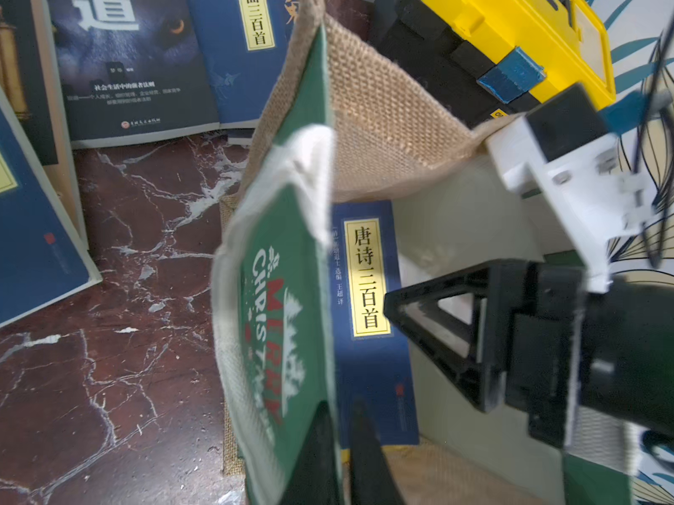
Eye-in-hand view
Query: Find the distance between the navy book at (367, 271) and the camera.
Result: It's roughly 241 millimeters from the lens.
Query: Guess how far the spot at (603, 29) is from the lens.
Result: Looks like 427 millimeters.
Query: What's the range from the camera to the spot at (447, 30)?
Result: Close to 338 millimeters.
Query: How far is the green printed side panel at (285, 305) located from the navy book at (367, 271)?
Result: Roughly 137 millimeters.
